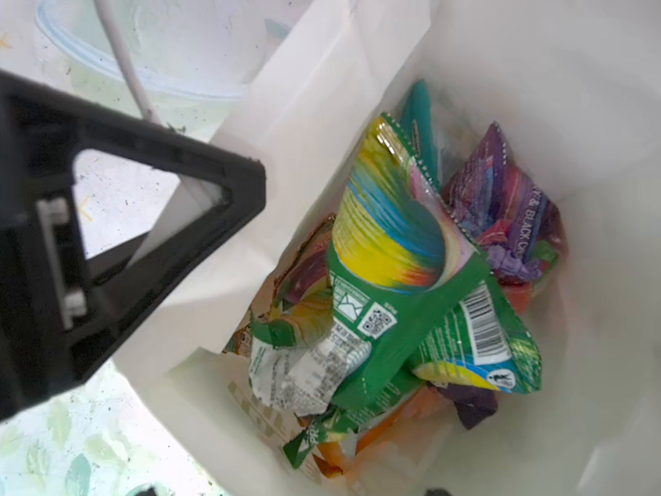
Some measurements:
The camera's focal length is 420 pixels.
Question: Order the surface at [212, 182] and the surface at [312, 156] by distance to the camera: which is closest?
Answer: The nearer one is the surface at [212, 182].

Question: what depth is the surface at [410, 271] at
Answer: 168 mm, roughly.

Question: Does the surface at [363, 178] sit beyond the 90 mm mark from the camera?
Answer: Yes.

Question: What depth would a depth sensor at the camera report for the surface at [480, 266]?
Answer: About 181 mm from the camera.

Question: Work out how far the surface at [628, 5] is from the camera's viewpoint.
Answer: That's 145 mm.

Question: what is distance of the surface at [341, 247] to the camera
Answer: I'd estimate 173 mm.

